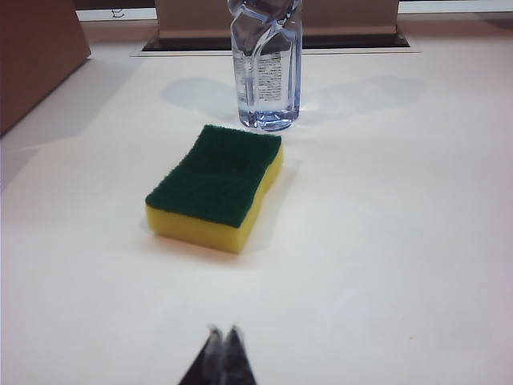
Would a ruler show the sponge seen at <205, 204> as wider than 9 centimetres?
Nope.
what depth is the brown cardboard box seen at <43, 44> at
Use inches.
16.4 inches.
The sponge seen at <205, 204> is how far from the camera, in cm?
24.5 centimetres.
